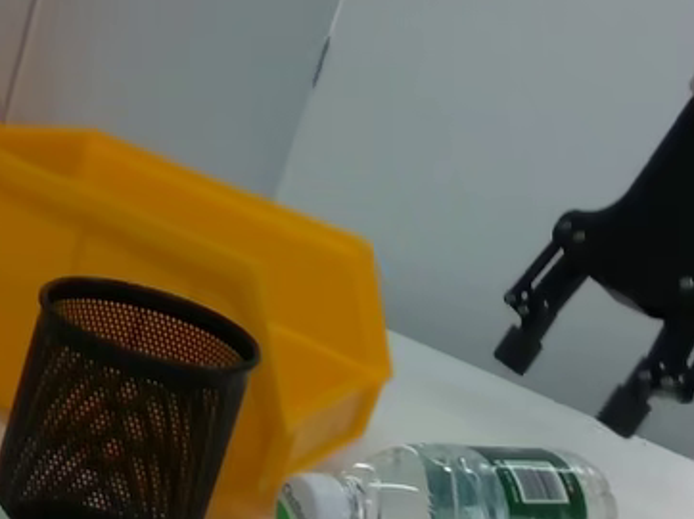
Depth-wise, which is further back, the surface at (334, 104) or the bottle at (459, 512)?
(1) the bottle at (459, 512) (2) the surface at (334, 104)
2
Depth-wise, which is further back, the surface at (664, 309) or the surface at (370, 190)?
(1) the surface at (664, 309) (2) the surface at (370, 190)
2
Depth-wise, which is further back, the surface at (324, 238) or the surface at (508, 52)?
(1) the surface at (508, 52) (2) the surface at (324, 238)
1
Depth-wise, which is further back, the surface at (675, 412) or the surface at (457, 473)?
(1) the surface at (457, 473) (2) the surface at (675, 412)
2
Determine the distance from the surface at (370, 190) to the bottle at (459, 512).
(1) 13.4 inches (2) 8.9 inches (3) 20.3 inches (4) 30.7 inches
3
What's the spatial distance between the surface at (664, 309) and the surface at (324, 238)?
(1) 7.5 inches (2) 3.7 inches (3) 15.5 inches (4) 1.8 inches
1
